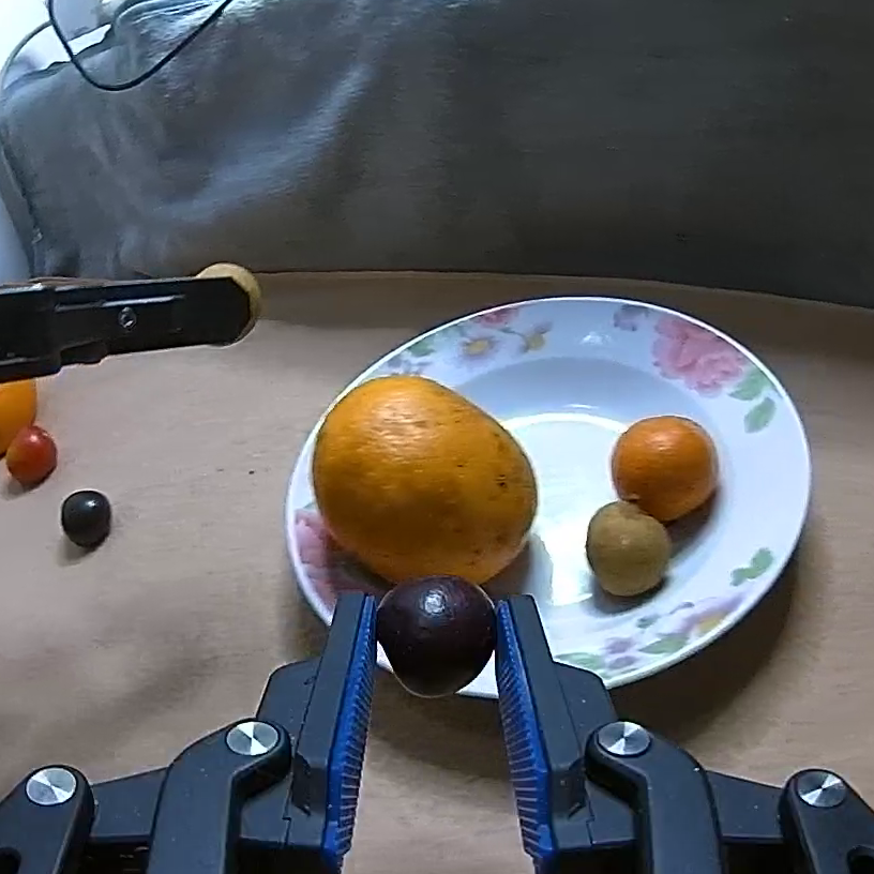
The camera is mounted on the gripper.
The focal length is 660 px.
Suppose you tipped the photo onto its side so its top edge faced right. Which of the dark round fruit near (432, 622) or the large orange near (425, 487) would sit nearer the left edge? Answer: the dark round fruit
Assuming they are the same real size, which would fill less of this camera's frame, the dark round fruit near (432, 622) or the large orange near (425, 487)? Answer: the large orange
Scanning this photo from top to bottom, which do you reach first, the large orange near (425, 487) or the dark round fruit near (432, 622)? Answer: the large orange
